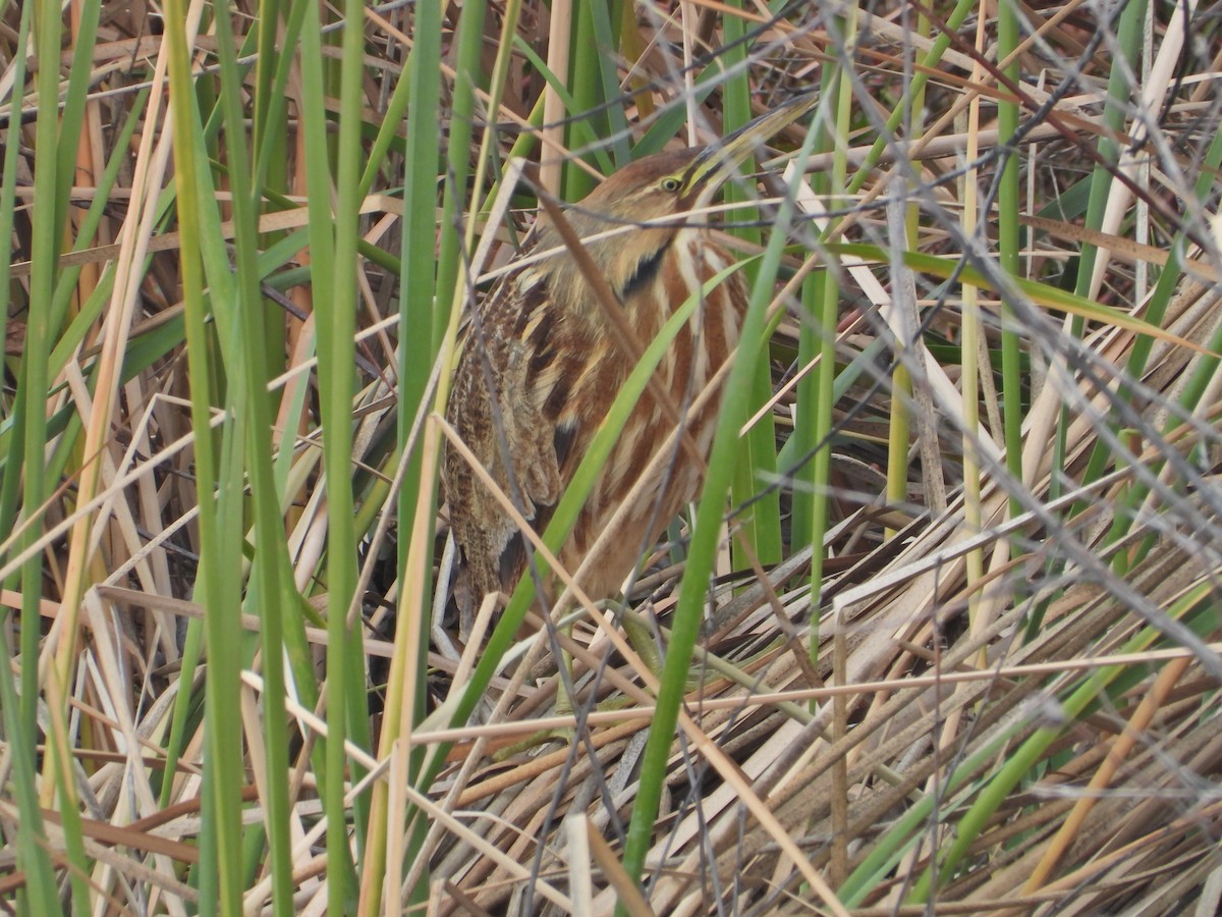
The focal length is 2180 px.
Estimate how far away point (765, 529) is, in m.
1.150
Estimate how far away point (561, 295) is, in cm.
119.2
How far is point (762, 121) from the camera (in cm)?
107.8
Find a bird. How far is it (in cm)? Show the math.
Pixel: (588, 363)
Edges: (470, 609), (793, 99)
Size in pixels = sqrt((793 - 470)**2 + (609 - 99)**2) = 604 px
Actual size ~ 33.0 cm
Distance = focal length * actual size / size in pixels = 2180 * 33.0 / 604 = 119.1 cm
